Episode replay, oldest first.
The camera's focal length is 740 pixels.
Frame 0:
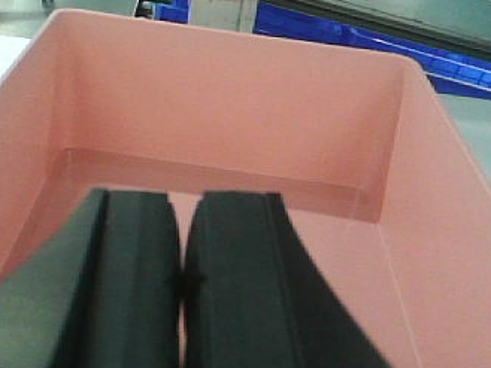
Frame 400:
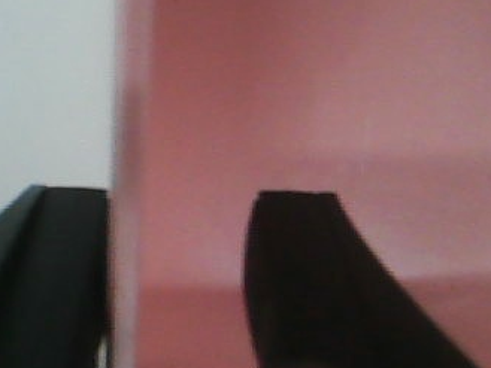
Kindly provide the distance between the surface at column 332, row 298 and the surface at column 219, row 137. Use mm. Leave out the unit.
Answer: 107
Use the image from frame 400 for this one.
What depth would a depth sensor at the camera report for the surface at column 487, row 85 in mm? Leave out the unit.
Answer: 194
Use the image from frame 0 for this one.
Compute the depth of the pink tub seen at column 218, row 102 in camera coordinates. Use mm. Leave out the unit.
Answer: 504
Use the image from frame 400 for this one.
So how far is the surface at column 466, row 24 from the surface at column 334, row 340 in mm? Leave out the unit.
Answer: 124
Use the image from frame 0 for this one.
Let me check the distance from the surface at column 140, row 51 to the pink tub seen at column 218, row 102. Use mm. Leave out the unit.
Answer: 64
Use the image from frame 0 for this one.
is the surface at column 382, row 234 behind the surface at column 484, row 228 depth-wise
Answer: yes
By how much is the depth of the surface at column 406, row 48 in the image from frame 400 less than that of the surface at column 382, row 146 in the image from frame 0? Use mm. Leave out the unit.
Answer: 327
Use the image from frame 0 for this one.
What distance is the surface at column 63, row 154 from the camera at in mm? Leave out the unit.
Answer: 506
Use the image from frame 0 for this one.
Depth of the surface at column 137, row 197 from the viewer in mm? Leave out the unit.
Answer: 110
